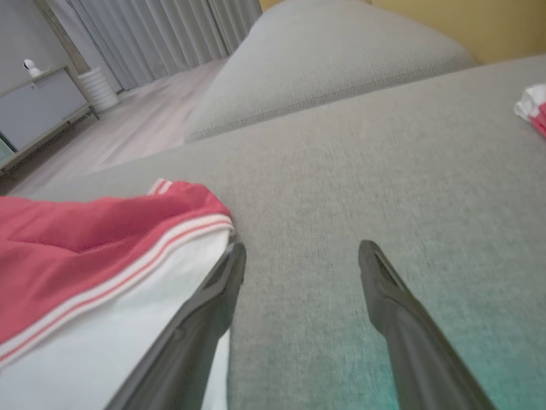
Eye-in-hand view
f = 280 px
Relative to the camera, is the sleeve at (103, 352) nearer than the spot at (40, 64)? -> yep
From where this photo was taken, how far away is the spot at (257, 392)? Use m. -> The spot at (257, 392) sits about 0.104m away.
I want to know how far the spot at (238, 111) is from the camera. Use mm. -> It's 529mm away.
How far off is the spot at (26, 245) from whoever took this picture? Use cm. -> About 19.2cm.
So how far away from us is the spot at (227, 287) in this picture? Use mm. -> The spot at (227, 287) sits about 86mm away.
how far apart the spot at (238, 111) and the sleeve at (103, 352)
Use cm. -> Around 46.1cm, point to point.
